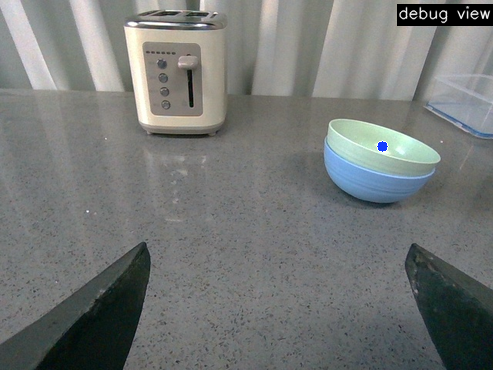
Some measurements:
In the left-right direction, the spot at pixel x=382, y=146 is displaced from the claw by 185 mm right.
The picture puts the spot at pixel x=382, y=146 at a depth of 435 mm.
